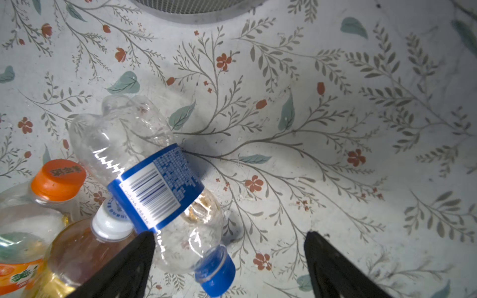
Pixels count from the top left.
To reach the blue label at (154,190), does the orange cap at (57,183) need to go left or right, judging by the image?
right
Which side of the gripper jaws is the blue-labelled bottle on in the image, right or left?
left
